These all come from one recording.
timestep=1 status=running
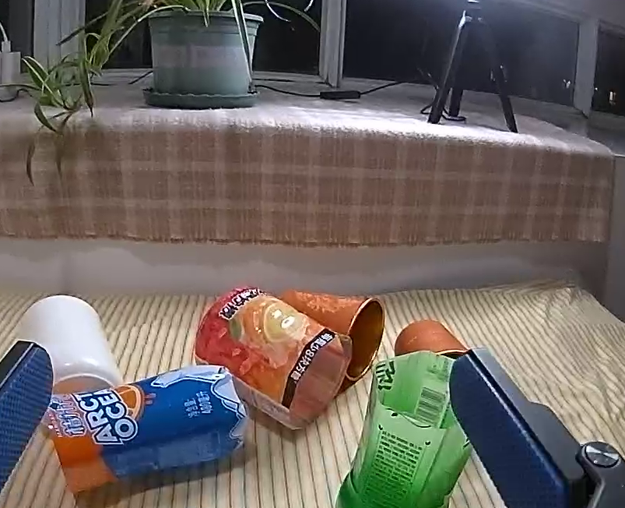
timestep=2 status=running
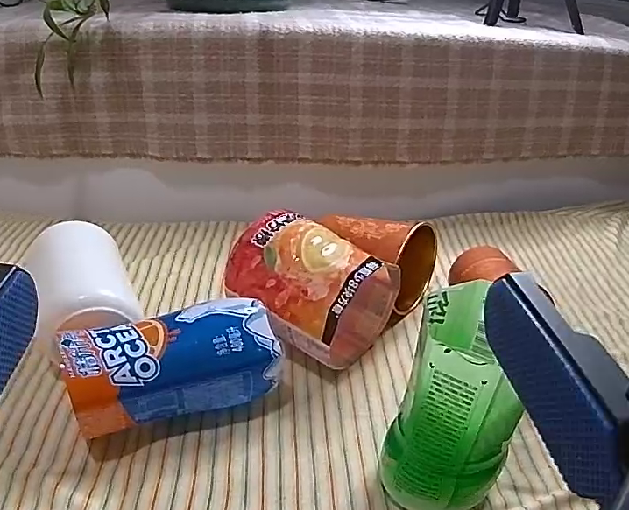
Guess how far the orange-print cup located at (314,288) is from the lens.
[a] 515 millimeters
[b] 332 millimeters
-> b
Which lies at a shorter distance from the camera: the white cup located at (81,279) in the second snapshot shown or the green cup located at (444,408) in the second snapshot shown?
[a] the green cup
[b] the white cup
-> a
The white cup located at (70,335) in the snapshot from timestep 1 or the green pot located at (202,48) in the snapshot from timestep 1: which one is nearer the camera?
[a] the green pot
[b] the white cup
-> b
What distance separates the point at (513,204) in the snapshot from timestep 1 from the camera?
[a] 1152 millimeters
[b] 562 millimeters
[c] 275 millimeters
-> b
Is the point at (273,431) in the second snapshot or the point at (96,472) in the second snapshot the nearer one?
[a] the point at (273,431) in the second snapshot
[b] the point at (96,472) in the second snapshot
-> b
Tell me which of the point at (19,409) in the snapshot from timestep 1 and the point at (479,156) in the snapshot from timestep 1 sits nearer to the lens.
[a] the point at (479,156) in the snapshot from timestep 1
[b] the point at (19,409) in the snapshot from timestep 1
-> b
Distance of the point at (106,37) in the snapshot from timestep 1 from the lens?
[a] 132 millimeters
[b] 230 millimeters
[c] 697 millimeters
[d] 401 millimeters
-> d
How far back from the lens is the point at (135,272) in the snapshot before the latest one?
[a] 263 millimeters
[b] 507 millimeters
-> b
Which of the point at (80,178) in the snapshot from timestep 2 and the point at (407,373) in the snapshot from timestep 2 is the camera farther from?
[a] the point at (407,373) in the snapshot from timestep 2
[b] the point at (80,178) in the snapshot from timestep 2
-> b
